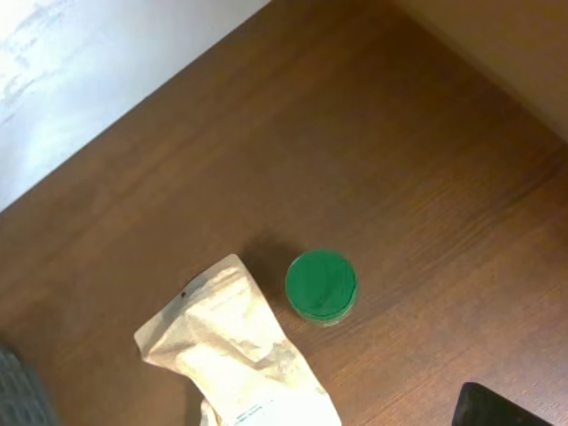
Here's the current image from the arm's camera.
> Sweeping your eyes left to right across the picture, which one do you see second, the white pouch or the green-lidded jar?
the green-lidded jar
> Horizontally in the camera view, the space between the green-lidded jar and the white pouch lies on which side of the green-lidded jar, left or right?
left
